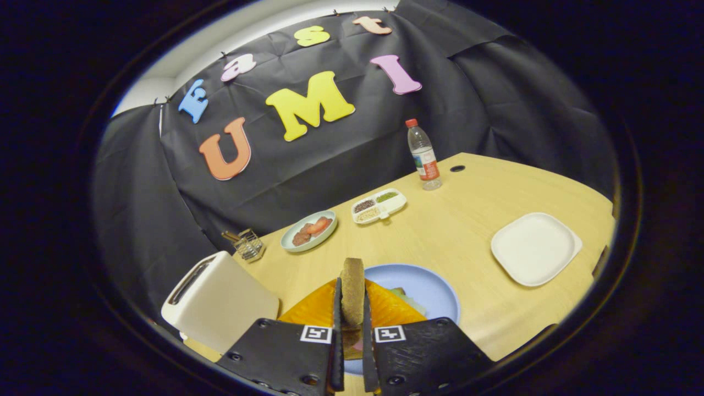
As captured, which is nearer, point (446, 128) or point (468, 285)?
point (468, 285)

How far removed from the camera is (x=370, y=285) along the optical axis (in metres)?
0.121

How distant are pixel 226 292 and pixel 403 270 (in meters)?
0.268

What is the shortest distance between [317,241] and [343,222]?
0.116m

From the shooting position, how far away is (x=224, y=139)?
0.671m

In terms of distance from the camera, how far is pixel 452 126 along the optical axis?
0.754m

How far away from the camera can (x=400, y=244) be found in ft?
1.123

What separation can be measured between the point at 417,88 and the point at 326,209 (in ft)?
2.784

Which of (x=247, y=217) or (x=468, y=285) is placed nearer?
(x=468, y=285)

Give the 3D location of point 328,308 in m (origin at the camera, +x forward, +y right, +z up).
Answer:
(0.089, -0.018, -0.076)

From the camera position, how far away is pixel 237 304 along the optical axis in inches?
6.63

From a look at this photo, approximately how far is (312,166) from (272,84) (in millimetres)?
562

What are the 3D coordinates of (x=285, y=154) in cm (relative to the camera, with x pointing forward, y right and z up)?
(75.0, -33.2, 24.8)

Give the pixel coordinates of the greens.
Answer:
(410, 300)

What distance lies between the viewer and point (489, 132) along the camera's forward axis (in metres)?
0.723

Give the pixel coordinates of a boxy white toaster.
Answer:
[220, 300]

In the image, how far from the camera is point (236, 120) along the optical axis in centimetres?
65.5

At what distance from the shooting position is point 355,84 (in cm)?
66.8

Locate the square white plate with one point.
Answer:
[534,248]

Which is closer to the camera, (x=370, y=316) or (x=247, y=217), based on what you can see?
(x=370, y=316)

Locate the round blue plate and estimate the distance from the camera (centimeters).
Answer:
[434, 291], 18.1 centimeters

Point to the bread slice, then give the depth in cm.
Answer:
[353,291], 10.4 cm
